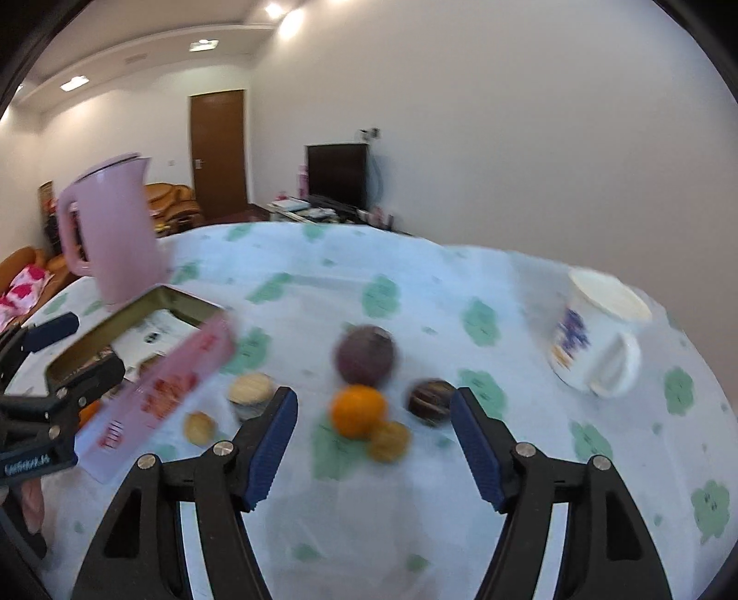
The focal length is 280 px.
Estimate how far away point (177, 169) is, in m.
2.916
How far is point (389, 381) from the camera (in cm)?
23.5
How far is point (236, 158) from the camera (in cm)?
340.2
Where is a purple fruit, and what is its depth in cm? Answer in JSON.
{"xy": [367, 356], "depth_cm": 20.5}
